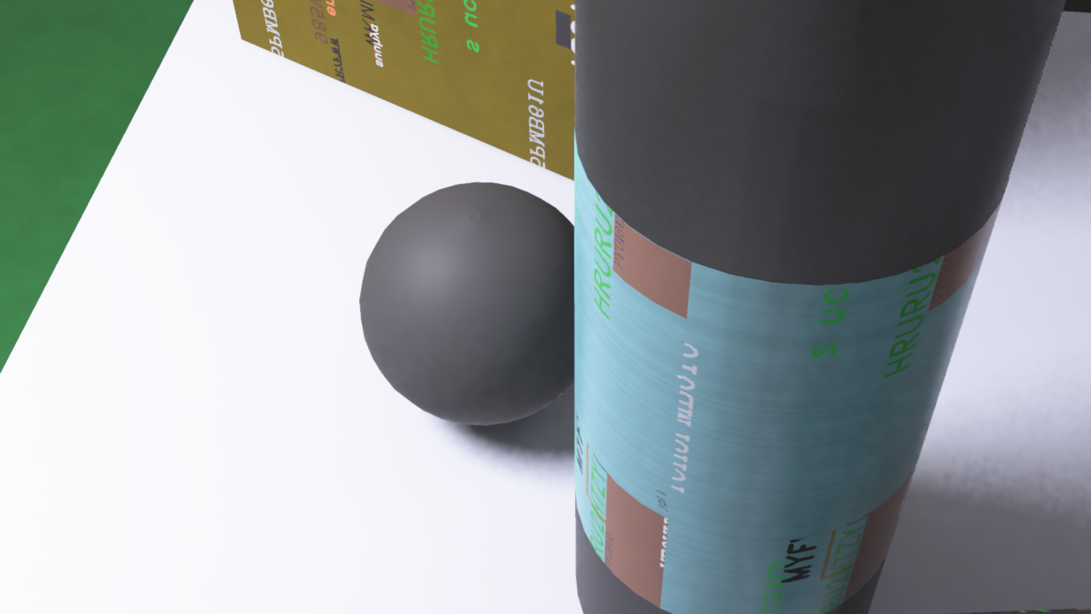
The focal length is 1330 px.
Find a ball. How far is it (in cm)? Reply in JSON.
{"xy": [474, 303], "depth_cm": 33.3}
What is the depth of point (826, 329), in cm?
21.8
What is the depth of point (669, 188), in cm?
20.6
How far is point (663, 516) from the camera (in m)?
0.27
